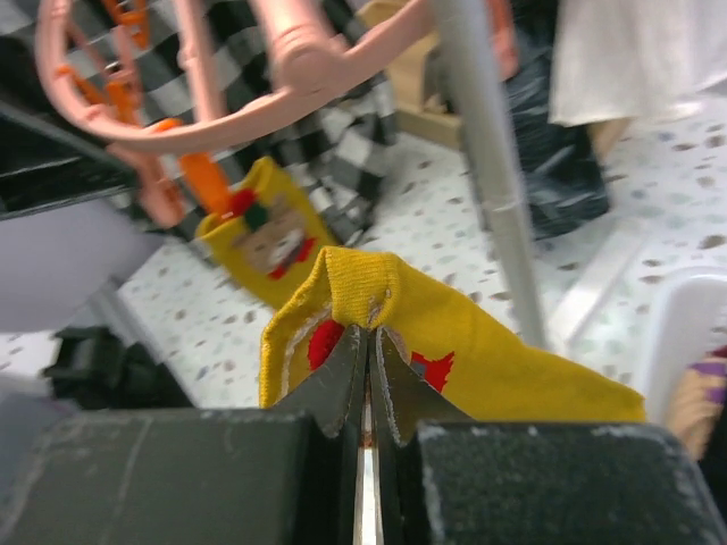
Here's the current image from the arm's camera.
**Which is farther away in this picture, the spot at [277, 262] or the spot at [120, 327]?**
the spot at [120, 327]

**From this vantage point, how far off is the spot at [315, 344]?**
15 cm

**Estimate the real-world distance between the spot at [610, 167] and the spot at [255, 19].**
47 cm

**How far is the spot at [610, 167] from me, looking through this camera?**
54 cm

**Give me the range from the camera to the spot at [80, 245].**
75 cm

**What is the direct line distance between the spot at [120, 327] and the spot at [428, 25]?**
72 cm

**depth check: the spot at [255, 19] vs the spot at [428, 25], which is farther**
the spot at [255, 19]

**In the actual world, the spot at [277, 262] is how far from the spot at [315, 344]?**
14 cm

